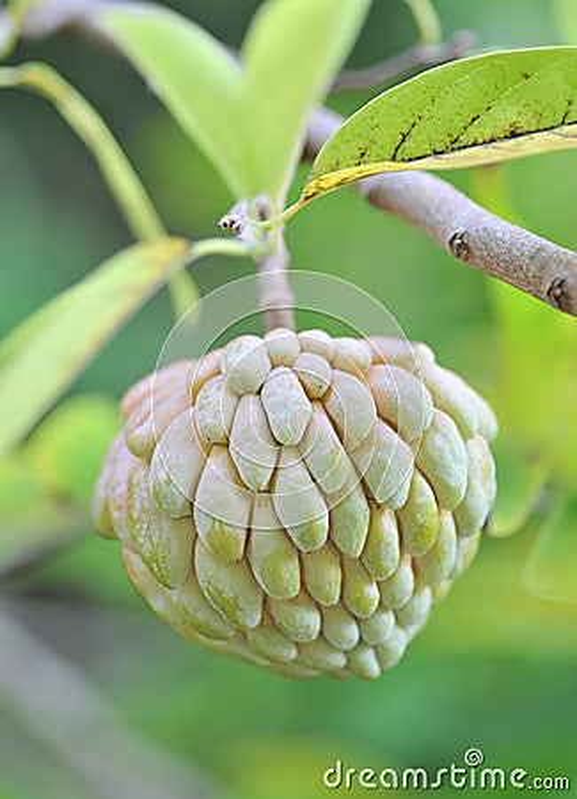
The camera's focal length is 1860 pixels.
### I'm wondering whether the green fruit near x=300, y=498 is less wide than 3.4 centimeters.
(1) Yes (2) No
2

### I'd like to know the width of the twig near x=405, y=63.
0.5 centimeters

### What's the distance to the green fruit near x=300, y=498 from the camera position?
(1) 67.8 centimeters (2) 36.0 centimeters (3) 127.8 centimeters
2

